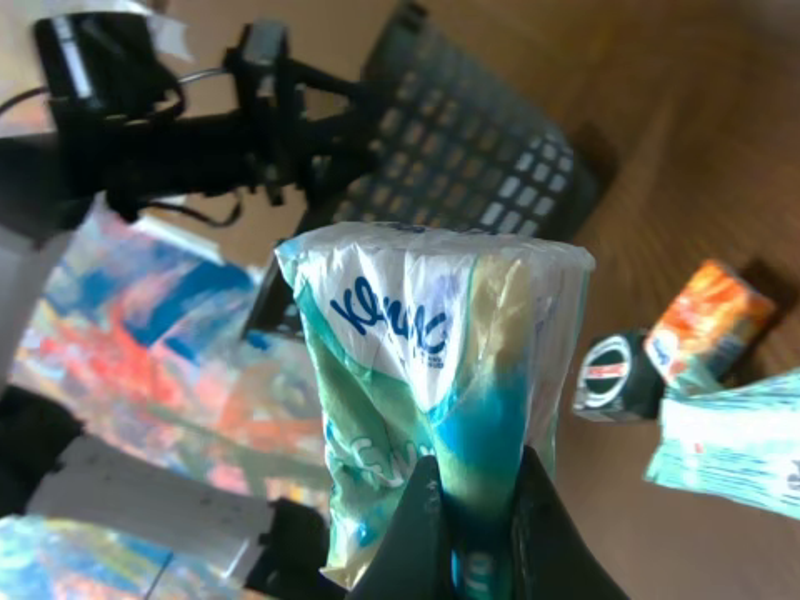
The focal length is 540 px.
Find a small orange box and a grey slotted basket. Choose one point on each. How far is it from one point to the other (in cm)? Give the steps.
Small orange box: at (717, 315), depth ≈ 31.3 cm
Grey slotted basket: at (484, 172), depth ≈ 55.0 cm
Difference across the image ≈ 18.7 cm
Depth difference = 55.0 − 31.3 = 23.7 cm
Distance = √(difference across the image² + depth difference²) = √(18.7² + 23.7²) = 30.2 cm
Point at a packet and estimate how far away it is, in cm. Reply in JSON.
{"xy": [779, 444], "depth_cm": 24.0}
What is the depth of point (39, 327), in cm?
104.8
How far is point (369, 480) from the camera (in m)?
0.12
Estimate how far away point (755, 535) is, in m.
0.26
